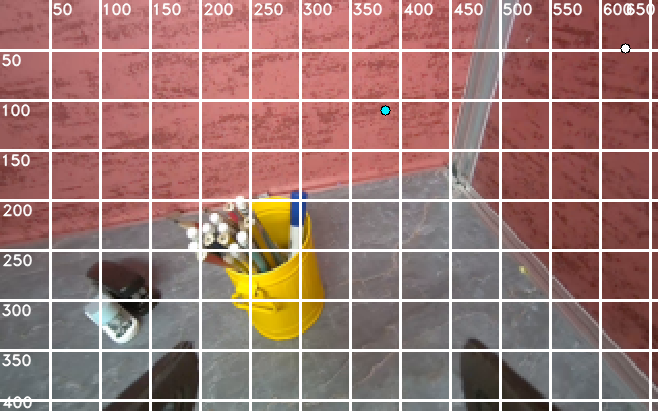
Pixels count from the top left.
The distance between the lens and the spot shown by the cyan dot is 458 millimeters.
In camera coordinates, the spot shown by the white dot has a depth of 259 millimeters.
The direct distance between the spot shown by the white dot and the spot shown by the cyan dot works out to 272 millimeters.
